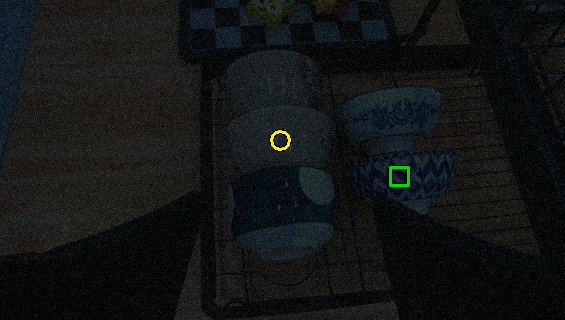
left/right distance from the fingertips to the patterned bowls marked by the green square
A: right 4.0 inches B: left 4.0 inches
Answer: A: right 4.0 inches
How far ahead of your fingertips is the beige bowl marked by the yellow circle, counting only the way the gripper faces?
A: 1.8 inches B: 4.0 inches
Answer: B: 4.0 inches
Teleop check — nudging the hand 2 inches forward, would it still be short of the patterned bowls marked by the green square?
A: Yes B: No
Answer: A: Yes
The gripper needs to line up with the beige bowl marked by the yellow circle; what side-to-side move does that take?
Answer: Left 0.3 inches.
